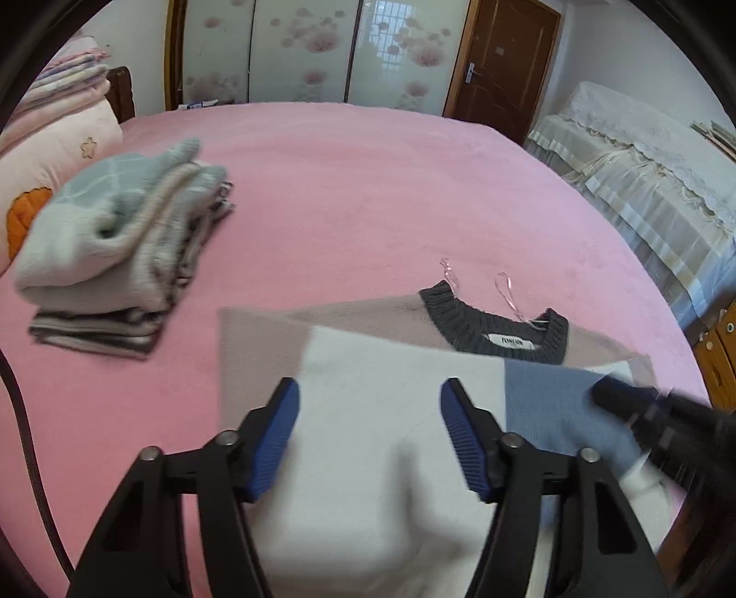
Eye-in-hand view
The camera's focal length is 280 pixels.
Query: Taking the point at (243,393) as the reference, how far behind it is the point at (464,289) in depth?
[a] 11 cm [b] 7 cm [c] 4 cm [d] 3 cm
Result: [a]
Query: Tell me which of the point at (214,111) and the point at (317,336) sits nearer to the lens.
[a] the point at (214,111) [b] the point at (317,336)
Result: [b]
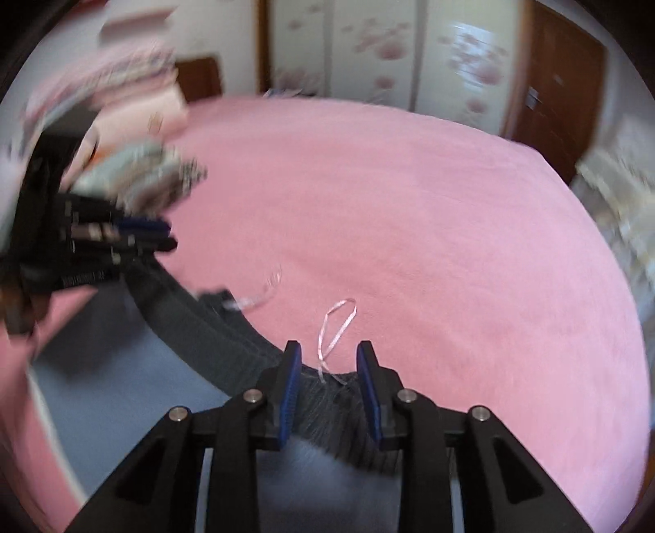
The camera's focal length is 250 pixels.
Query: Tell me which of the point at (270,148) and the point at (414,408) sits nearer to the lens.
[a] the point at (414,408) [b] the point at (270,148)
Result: [a]
